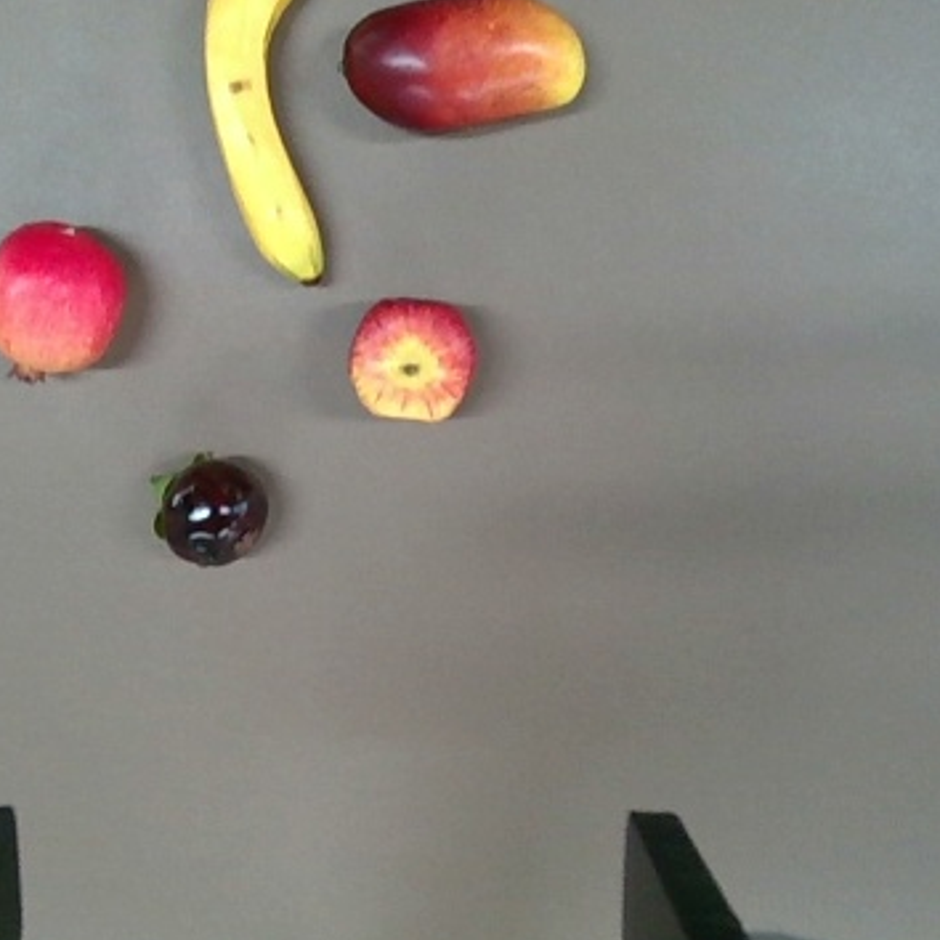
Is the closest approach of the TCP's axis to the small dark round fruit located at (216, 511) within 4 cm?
no
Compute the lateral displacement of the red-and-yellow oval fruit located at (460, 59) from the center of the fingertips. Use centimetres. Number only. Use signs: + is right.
4.7
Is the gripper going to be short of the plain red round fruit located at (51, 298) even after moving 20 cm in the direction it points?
yes
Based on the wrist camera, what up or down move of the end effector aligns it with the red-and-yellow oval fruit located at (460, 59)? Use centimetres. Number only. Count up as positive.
23.6
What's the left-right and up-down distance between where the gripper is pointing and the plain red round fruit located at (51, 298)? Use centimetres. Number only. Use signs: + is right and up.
(-16.2, 12.1)
